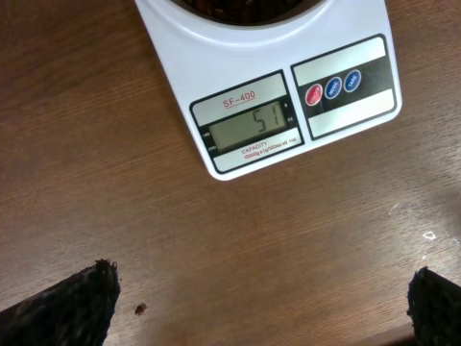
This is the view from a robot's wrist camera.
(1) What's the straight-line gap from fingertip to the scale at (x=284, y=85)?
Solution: Roughly 15.3 cm.
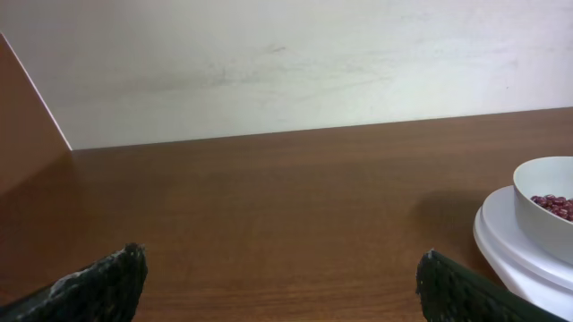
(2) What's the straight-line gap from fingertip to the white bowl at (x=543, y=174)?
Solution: Roughly 32.5 cm.
